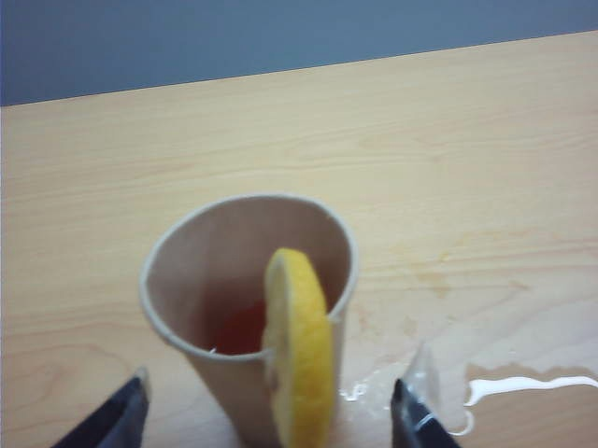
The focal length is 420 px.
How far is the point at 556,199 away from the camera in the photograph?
0.29m

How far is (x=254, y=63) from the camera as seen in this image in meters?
0.50

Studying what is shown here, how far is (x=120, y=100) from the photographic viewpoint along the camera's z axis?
1.576 feet

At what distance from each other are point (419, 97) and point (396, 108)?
0.03 m

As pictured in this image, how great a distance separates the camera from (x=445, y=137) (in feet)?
1.20

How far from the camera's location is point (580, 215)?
27.9 centimetres

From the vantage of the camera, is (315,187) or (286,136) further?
(286,136)

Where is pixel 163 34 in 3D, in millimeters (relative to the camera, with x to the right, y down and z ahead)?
(-158, -210, 467)

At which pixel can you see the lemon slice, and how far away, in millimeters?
(299, 350), 86 millimeters

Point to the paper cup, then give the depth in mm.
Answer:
(201,281), 171 mm

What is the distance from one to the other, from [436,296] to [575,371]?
7.2cm

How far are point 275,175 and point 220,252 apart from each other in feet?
0.58

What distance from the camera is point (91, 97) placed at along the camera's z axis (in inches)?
19.44

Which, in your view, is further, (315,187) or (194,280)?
(315,187)

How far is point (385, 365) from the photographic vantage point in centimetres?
20.9

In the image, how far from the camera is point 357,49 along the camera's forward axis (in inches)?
19.89

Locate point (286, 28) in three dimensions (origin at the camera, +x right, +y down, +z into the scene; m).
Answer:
(-0.023, -0.222, 0.480)

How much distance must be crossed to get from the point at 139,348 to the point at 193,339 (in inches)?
3.20

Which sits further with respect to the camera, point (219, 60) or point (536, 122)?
point (219, 60)
